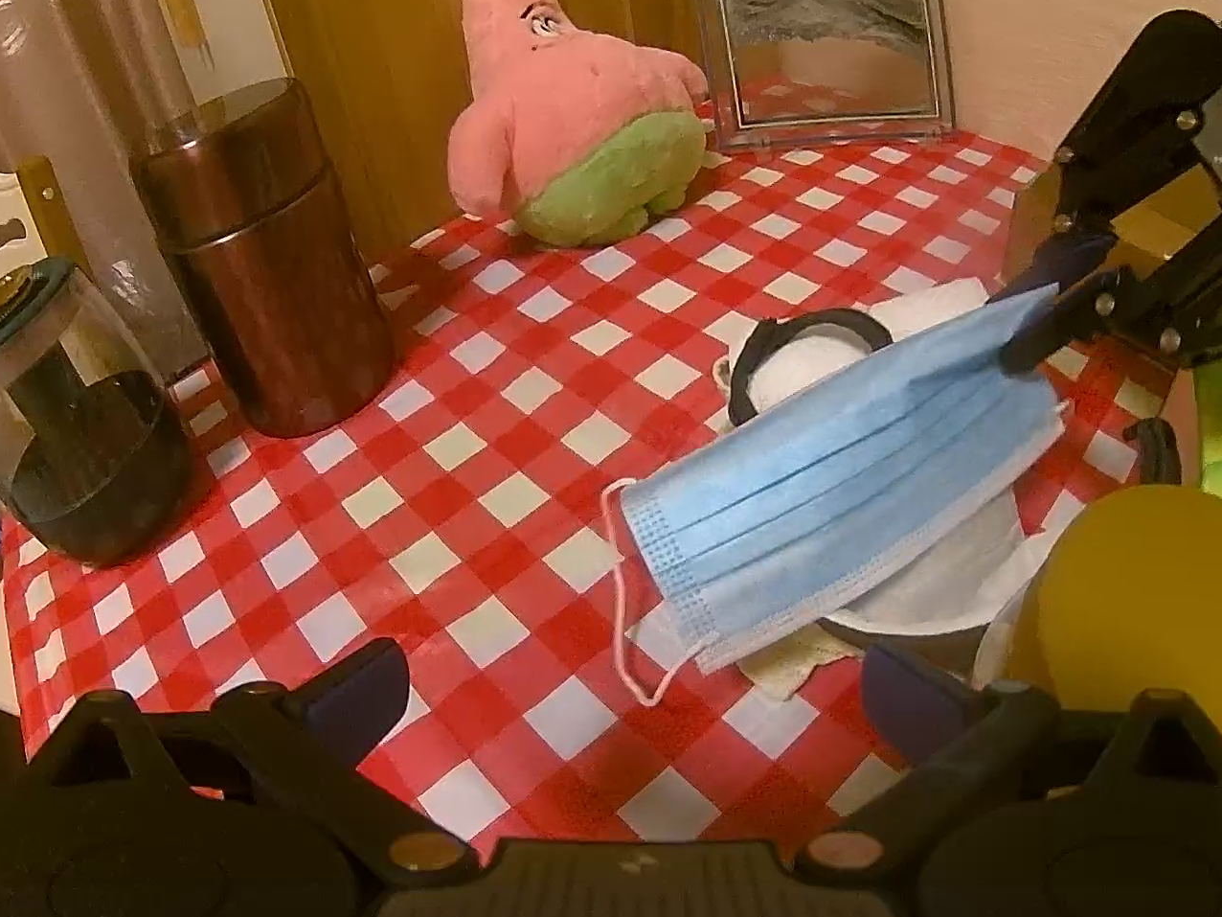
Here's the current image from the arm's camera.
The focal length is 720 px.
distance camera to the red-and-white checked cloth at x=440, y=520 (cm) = 34
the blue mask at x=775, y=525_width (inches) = 3
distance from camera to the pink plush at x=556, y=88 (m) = 0.40
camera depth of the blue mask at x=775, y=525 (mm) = 231
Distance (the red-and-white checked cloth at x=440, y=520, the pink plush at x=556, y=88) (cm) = 27
